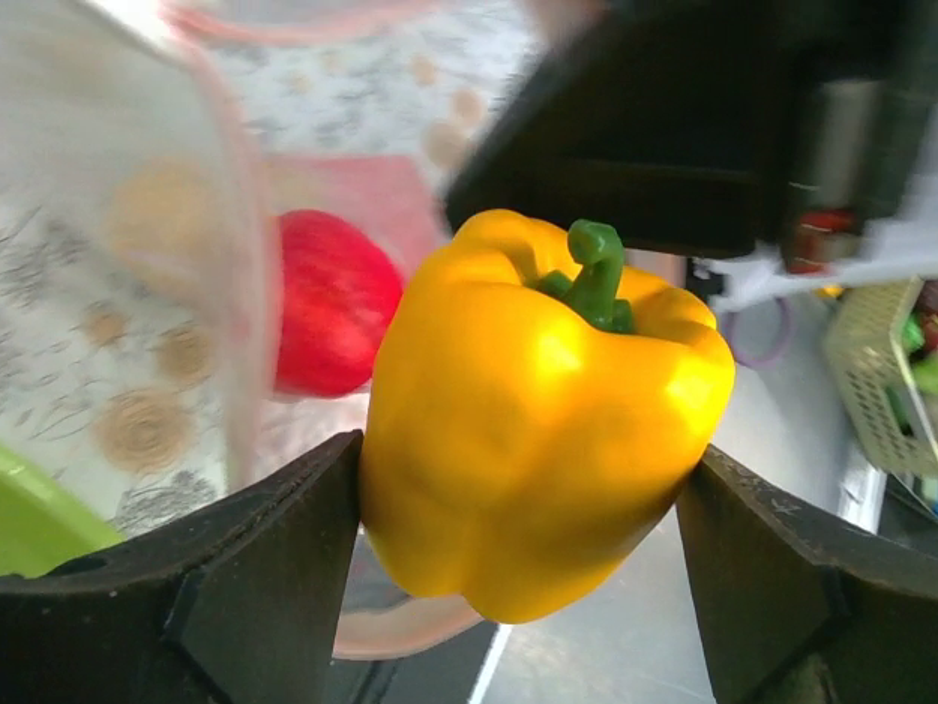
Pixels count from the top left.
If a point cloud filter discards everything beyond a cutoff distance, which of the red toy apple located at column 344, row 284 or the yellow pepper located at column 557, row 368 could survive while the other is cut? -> the yellow pepper
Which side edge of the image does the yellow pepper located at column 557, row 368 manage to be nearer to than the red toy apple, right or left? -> right
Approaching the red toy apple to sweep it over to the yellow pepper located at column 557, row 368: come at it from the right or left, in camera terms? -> left
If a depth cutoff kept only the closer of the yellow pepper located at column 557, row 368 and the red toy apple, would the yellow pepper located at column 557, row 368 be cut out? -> no
